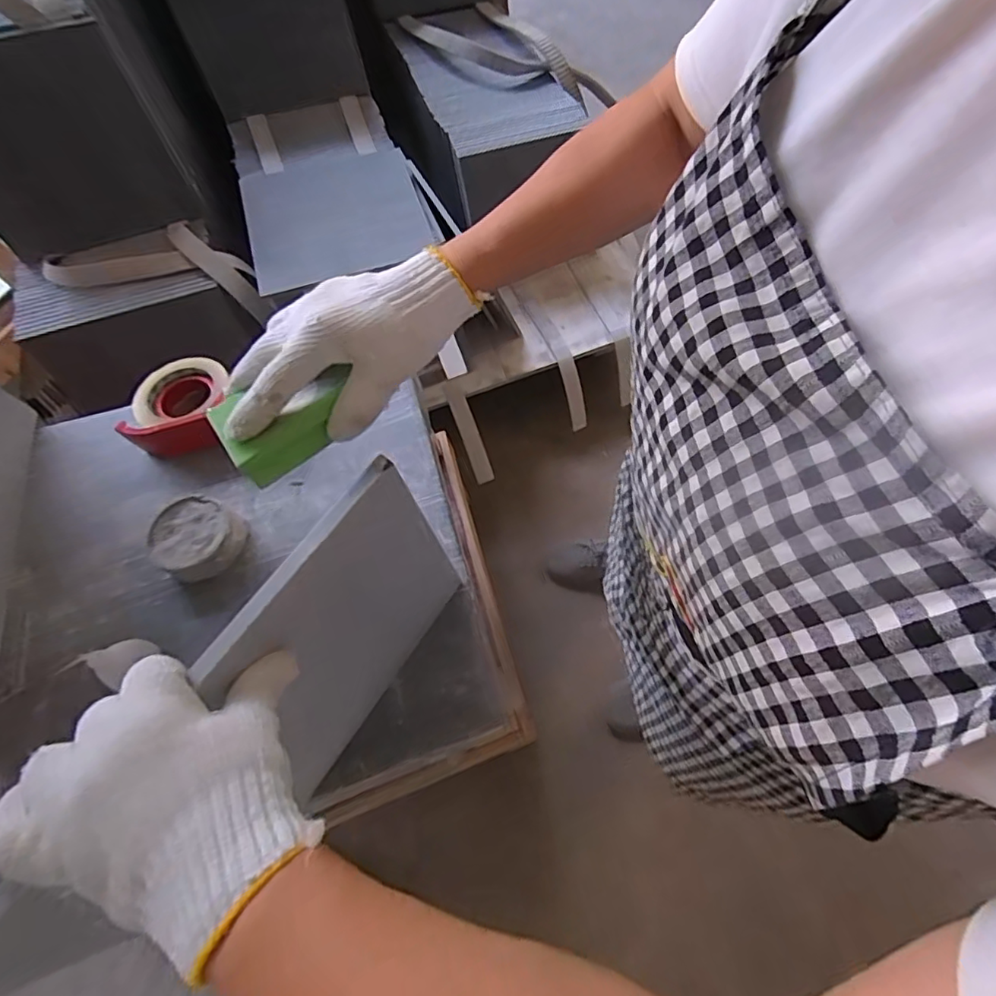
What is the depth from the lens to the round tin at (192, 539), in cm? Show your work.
Edge pixels: (146, 539), (249, 539)
Actual size across the view ≈ 11.1 cm
Size in pixels = 249 − 146 = 103 px
Focal length ≈ 560 px
Distance = focal length × actual size ÷ size in pixels = 560 × 11.1 ÷ 103 = 60.3 cm
